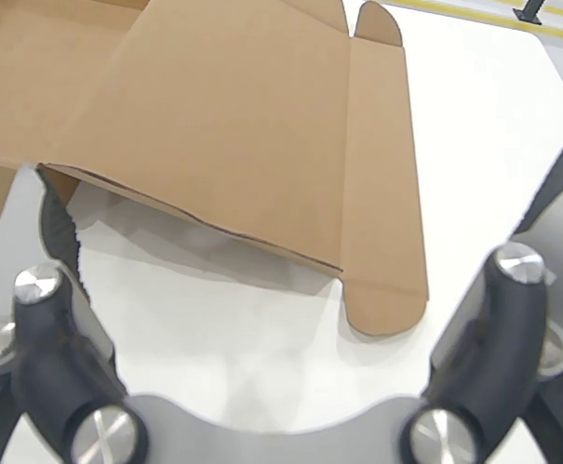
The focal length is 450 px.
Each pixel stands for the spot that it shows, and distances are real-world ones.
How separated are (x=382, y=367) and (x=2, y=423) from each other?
0.798ft

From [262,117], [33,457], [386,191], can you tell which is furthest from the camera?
[386,191]

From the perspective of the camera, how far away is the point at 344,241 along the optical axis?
331 millimetres

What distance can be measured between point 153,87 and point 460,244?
262 mm

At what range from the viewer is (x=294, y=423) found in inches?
10.64

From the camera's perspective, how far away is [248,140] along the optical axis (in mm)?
323

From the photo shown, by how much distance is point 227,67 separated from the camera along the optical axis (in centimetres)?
35.3

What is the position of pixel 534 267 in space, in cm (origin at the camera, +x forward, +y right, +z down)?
(7.9, 4.4, 0.6)

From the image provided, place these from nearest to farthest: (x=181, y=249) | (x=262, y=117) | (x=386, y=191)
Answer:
1. (x=181, y=249)
2. (x=262, y=117)
3. (x=386, y=191)

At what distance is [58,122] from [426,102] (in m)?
0.348

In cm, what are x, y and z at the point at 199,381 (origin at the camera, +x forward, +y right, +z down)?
(27.4, -4.7, 8.4)

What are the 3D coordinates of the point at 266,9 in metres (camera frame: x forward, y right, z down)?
(0.424, -0.015, -0.226)

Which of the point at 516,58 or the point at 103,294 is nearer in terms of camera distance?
the point at 103,294

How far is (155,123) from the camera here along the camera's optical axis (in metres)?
0.296

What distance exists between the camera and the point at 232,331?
0.292 meters

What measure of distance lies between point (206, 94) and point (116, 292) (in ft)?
0.503

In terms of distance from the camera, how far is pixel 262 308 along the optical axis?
0.993 ft

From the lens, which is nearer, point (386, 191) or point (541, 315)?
point (541, 315)

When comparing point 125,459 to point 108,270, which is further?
point 108,270

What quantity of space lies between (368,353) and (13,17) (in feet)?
1.490

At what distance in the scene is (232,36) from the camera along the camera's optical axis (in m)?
0.377

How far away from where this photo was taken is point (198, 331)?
0.947ft

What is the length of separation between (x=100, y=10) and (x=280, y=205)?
0.321 m
